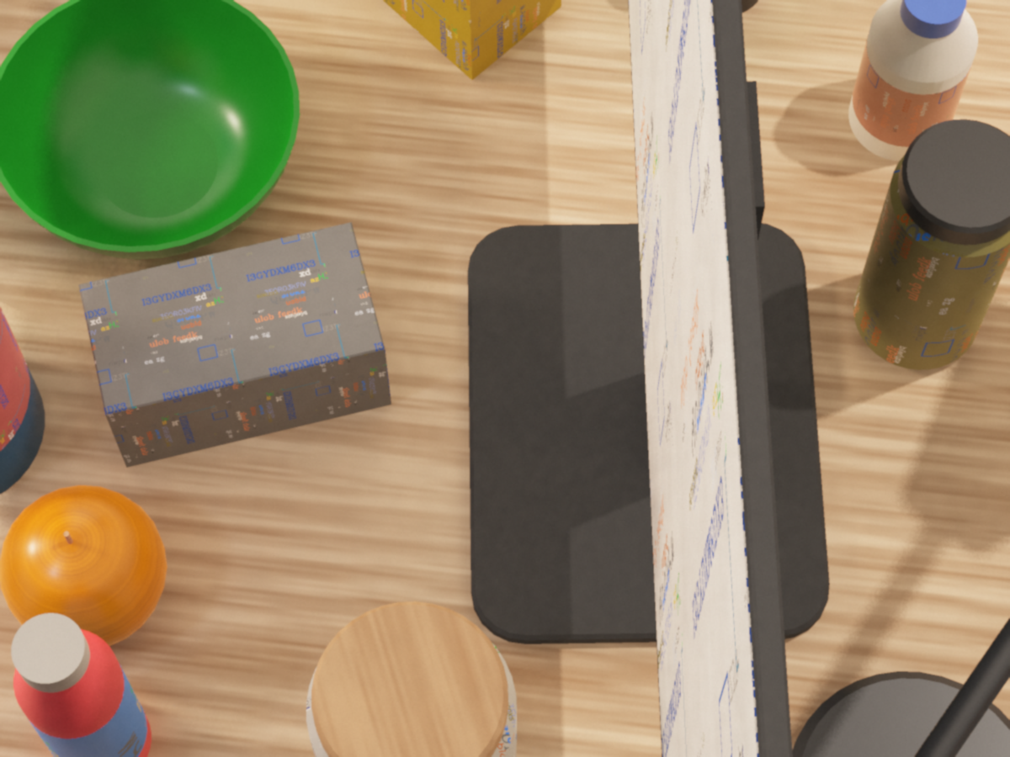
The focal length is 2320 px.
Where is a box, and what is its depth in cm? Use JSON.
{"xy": [236, 344], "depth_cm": 108.6}
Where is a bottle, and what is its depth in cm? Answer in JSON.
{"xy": [911, 72], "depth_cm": 112.9}
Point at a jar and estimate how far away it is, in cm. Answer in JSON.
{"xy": [938, 246], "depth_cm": 103.5}
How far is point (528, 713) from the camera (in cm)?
108.1
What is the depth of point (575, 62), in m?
1.226
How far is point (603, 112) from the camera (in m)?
1.214
